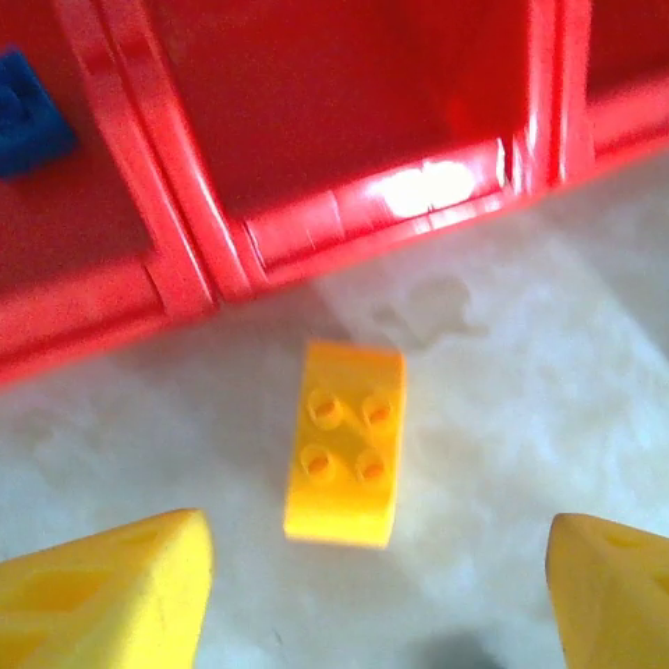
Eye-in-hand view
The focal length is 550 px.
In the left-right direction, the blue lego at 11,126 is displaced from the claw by 5.0 inches to the left.
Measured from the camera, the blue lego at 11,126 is 7.4 inches away.
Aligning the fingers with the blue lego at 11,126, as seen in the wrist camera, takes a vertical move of 2.2 inches up.
